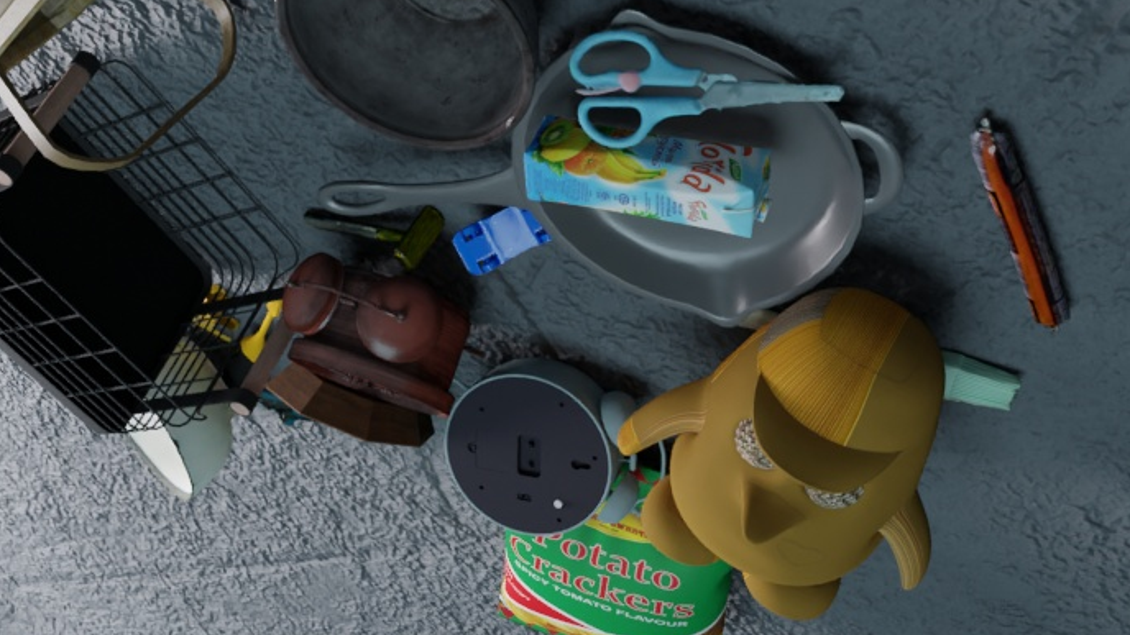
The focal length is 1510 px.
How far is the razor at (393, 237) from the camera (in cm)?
100.5
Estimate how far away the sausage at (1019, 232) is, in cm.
77.5
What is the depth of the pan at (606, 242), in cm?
86.0
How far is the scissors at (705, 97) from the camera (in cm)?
75.6
